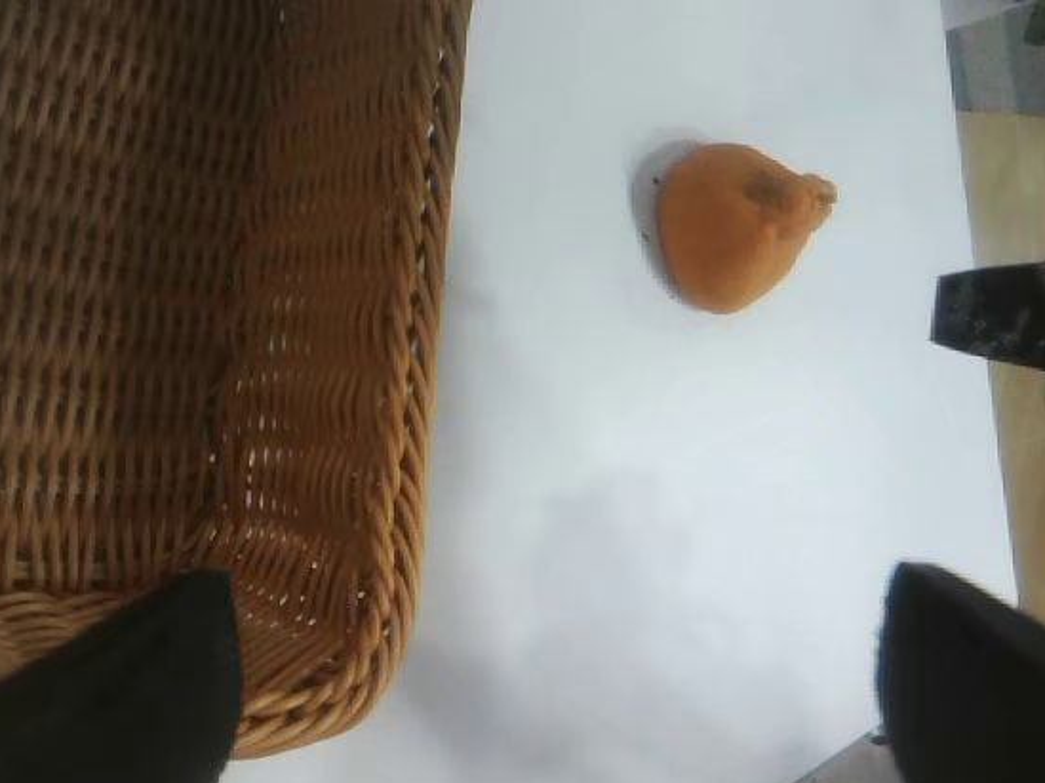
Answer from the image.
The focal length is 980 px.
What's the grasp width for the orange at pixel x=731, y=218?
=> 7 centimetres.
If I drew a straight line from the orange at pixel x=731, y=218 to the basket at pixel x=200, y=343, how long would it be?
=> 25 centimetres.
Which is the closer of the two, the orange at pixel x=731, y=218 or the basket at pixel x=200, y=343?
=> The basket.
